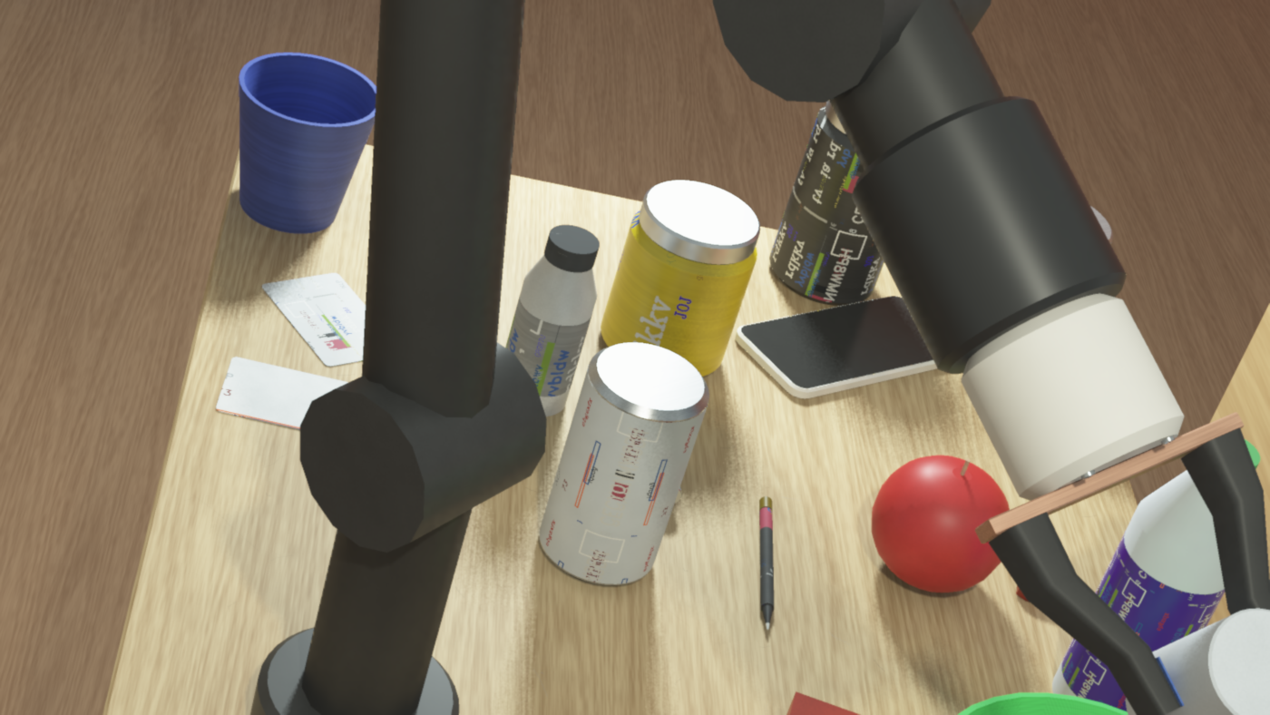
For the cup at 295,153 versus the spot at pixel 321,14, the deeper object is the spot at pixel 321,14.
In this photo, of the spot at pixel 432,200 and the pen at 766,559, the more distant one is the pen at 766,559.
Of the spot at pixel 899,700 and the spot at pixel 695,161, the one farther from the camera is the spot at pixel 695,161.
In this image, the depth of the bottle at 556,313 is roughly 1.28m.
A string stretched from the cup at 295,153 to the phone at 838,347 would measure 0.37m.
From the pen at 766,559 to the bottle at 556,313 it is 0.19m.
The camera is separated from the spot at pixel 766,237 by 1.57m.
